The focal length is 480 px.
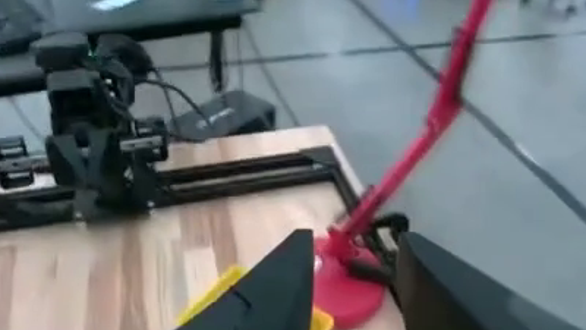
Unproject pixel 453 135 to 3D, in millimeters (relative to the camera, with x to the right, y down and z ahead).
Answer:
(907, -165, 2650)

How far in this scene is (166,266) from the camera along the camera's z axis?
69.5 centimetres

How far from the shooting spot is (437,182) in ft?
7.565

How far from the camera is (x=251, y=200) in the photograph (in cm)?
81.7

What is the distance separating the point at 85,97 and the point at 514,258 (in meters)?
1.846

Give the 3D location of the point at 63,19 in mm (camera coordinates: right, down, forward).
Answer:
(-533, -338, 1123)

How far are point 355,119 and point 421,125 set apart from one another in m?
0.382

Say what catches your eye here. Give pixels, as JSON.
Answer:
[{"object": "tray", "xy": [320, 327]}]

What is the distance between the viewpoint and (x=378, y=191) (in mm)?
612

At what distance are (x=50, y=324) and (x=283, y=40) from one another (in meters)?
3.258

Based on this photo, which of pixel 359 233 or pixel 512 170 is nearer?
pixel 359 233

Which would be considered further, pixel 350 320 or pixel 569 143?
pixel 569 143

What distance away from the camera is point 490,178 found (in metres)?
2.347

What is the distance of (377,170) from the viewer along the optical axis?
7.783 feet

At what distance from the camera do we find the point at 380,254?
2.182 feet

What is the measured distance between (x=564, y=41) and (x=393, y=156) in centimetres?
238.0

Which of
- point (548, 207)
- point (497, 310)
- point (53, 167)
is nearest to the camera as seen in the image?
point (497, 310)

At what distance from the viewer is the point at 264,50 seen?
348.9cm
